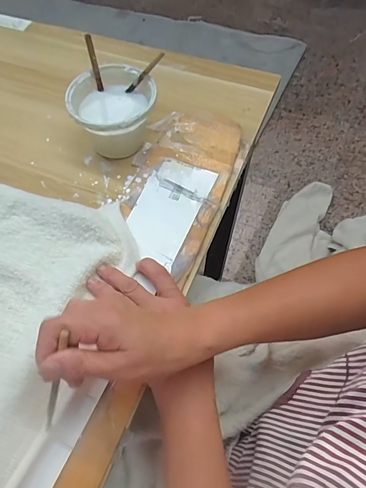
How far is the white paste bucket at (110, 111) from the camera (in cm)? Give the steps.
Edge pixels: (110, 63), (110, 159)
True span ≈ 12.7 cm
Span in pixels = 159 − 63 = 96 px
Focal length ≈ 380 px
Depth = focal length × true span ÷ span in pixels = 380 × 12.7 ÷ 96 = 50.3 cm
